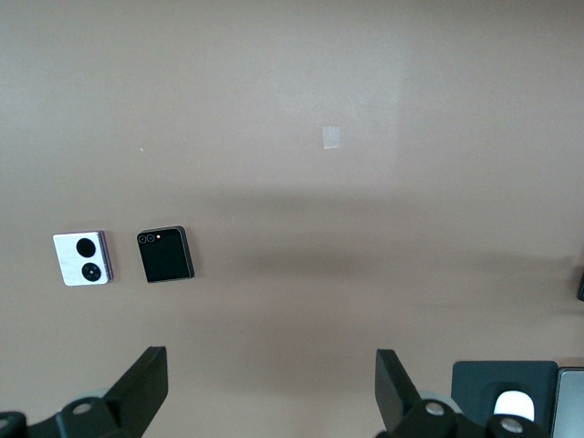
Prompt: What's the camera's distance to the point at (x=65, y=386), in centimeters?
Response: Looks like 62.2 cm.

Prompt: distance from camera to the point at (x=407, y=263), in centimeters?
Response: Somewhere near 53.1 cm.

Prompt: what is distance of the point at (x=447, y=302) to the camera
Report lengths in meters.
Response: 0.541 m, roughly.

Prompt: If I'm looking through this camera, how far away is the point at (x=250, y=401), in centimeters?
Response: Estimated at 60.4 cm.

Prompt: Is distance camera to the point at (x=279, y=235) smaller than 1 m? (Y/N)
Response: Y

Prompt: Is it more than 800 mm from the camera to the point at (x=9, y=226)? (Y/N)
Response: N

